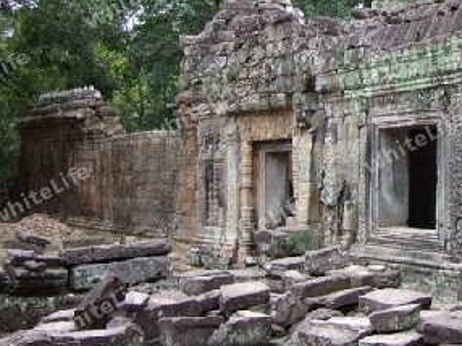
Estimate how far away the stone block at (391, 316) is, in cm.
651.2
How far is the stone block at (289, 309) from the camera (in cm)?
752.0
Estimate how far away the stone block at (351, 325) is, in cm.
670.7
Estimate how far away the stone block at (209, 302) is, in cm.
790.8
